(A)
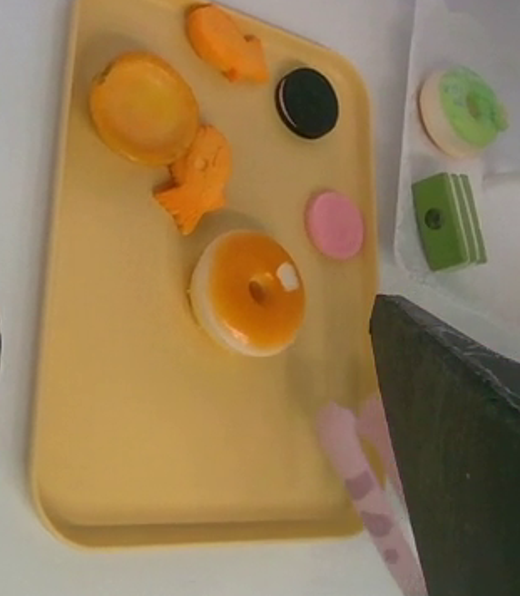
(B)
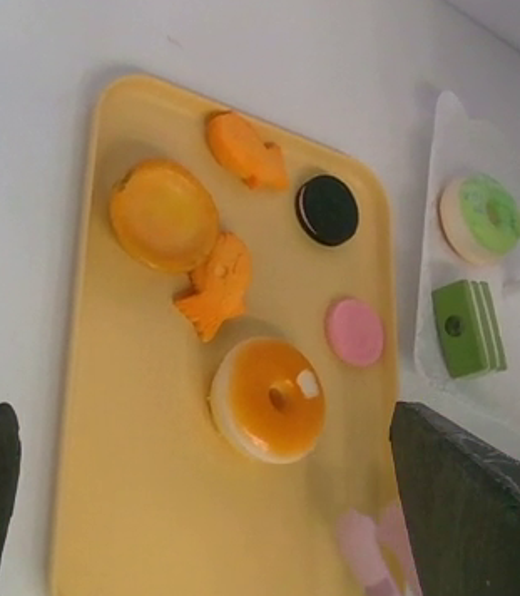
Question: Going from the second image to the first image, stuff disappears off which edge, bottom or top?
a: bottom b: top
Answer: b

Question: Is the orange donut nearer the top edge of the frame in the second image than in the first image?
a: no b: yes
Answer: a

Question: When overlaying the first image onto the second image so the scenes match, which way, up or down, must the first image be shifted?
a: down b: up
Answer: a

